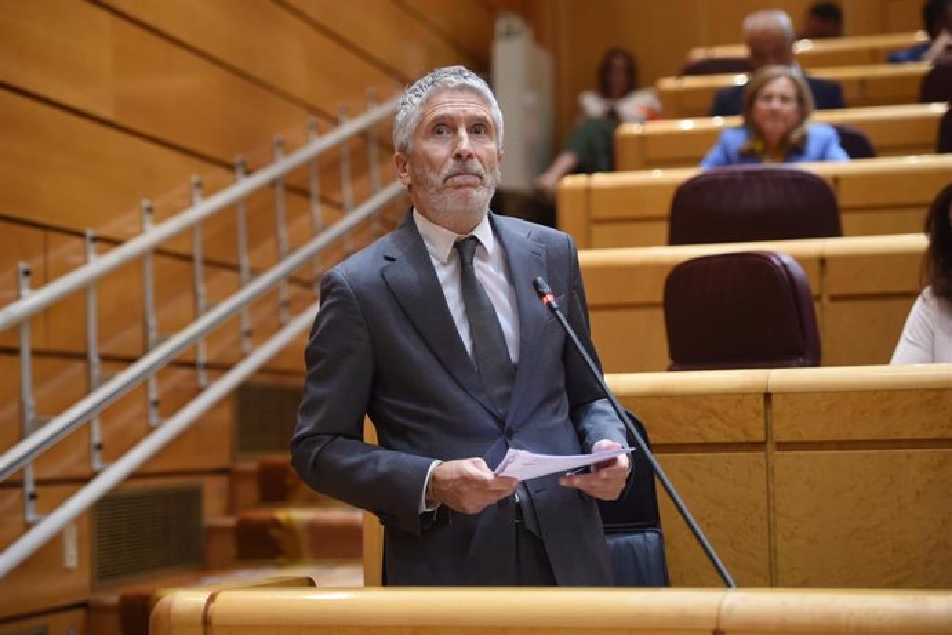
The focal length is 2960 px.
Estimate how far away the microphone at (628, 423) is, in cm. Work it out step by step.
Opposite edges: (536, 279), (729, 587)
True span across the line of sight ≈ 30.3 cm
Apparent span = √((729 - 536)² + (587 - 279)²) = 363 px
Depth = focal length · true span / apparent span = 2960 · 30.3 / 363 = 247.1 cm
